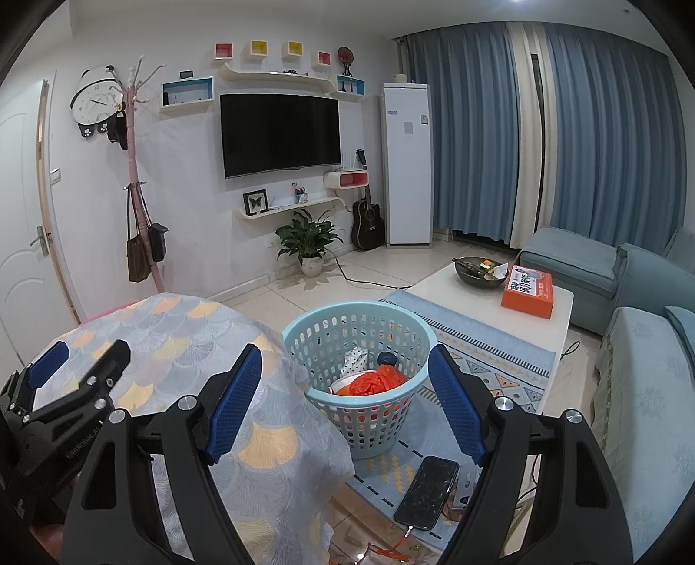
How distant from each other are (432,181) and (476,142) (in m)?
0.640

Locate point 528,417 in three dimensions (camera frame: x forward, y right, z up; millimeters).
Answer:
(62, 57, -43)

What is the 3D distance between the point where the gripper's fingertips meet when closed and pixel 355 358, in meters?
0.427

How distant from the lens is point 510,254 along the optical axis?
2.444 m

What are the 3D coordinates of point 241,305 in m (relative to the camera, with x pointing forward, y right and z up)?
(1.855, -0.773, -0.172)

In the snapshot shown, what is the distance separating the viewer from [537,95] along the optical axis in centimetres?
154.3

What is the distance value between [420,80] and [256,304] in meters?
2.876

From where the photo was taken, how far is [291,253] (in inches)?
83.83

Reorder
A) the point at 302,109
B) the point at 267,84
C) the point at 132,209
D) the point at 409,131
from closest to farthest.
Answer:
the point at 132,209 → the point at 267,84 → the point at 302,109 → the point at 409,131

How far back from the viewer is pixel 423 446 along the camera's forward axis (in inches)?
18.92

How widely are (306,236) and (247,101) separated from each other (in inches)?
45.44

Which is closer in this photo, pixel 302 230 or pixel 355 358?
pixel 355 358

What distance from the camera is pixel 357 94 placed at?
215.5cm

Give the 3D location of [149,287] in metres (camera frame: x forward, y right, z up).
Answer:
(1.468, -1.354, -0.033)

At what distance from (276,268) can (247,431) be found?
2.059 meters

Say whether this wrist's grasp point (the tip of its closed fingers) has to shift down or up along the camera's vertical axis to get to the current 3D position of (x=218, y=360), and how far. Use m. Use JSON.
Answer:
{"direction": "down", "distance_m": 0.058}

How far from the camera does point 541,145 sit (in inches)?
68.67

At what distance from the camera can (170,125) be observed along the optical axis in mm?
1256

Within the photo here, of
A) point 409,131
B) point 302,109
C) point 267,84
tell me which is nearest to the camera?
point 267,84

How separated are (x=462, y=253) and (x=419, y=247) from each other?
0.461 metres

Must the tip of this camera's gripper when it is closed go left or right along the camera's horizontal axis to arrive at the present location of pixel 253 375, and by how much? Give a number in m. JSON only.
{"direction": "left", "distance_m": 0.041}

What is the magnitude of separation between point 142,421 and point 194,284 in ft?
6.417

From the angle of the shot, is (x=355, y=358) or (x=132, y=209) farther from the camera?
(x=132, y=209)

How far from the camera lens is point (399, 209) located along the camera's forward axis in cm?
260.6

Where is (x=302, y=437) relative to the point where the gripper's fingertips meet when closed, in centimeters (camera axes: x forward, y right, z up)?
(8.3, -4.2, -10.4)

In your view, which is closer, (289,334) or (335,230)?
(289,334)

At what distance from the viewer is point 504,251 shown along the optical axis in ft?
8.348
